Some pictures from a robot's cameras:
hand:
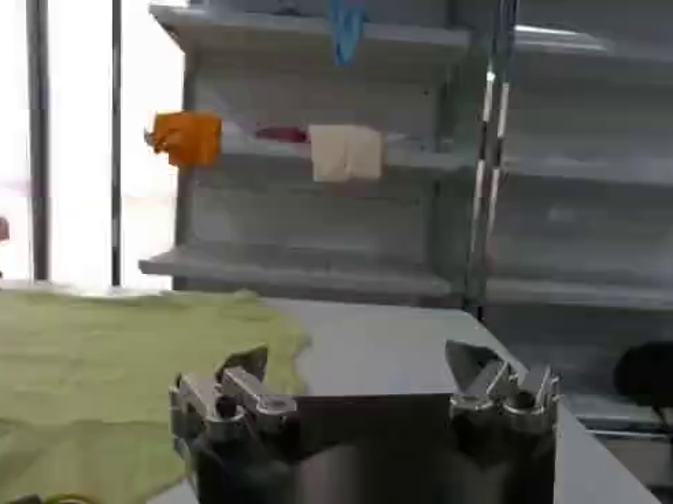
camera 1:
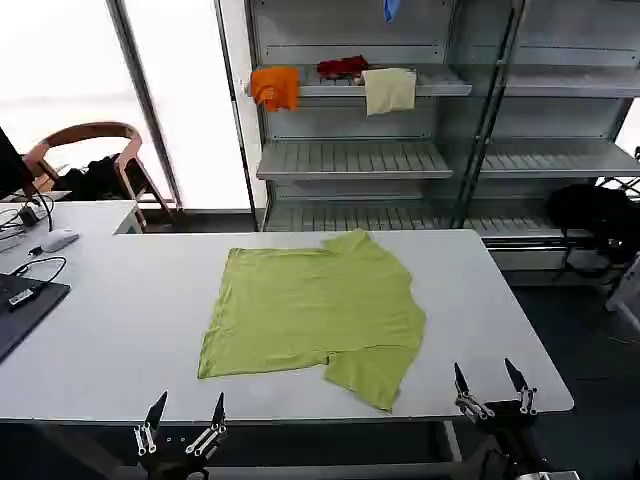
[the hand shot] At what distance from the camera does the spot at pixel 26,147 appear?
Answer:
~1.89 m
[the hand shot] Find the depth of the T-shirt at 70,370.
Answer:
~0.44 m
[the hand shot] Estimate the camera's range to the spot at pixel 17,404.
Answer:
~0.37 m
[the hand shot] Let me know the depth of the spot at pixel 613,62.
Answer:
~1.28 m
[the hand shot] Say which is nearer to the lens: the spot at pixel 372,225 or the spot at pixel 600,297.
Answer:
the spot at pixel 600,297
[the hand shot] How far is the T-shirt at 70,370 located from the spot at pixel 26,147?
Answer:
~1.85 m
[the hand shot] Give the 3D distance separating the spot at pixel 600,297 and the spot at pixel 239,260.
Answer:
~1.09 m
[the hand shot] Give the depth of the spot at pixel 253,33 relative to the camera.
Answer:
~1.30 m
